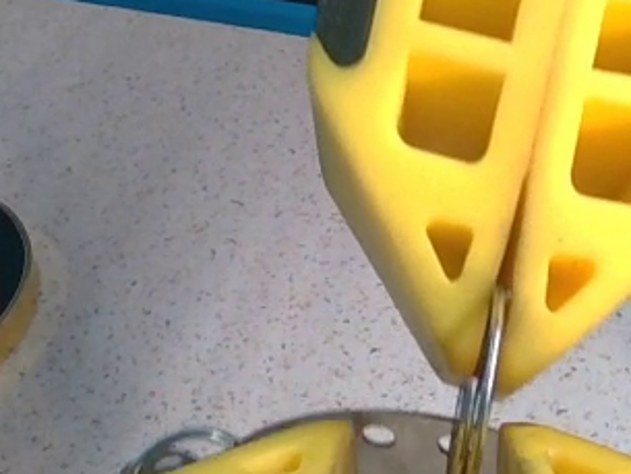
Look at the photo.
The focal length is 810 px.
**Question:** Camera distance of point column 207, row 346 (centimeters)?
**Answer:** 40.3 cm

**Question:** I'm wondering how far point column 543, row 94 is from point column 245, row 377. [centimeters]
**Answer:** 32.4 cm

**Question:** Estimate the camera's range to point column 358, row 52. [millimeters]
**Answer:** 82 mm

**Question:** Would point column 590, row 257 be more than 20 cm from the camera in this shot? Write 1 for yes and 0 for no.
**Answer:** 0

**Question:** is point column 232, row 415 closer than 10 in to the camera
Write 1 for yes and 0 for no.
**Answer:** 0

